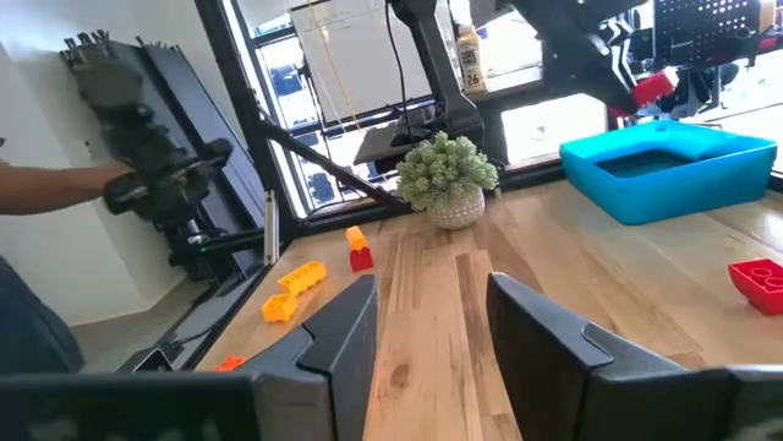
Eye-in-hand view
The separation between the fingertips and the dark red block @ (756, 275) measures 36.3 cm.
